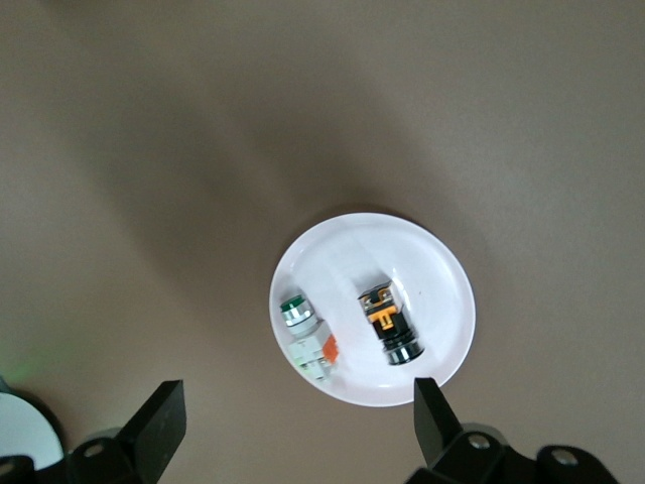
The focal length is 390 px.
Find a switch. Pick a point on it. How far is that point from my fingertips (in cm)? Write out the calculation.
Where the fingertips would meet: at (299, 385), depth ≈ 16.4 cm
Switch: at (388, 323), depth ≈ 32.7 cm
Forward = object depth − fingertip depth = 32.7 − 16.4 = 16.3 cm
Right of the fingertips ≈ 6.4 cm
Down from the fingertips ≈ 0.7 cm
Straight-line distance = √(forward² + right² + down²) = √(16.3² + 6.4² + 0.7²) = 17.5 cm
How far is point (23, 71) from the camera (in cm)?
40.2
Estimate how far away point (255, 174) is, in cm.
36.7
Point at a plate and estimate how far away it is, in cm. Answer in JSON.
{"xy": [443, 283], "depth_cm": 34.1}
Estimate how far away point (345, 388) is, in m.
0.380
